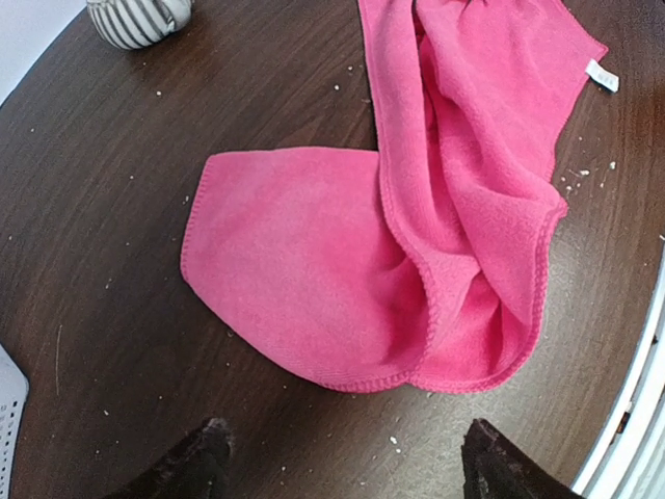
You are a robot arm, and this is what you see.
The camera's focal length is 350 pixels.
Compared with the point at (401, 250), the point at (60, 181) is farther from the lens by 4.3 centimeters.
Looking through the camera, the point at (343, 30) is about 24.4 centimeters away.
Taking the point at (524, 297) as the reference, the point at (288, 217) is farther away by 6.0 centimeters.
The distance separating the point at (288, 217) and the point at (72, 356) is roughly 19.3 centimeters.
The point at (72, 356) lies at roughly 19.9 centimeters from the camera.
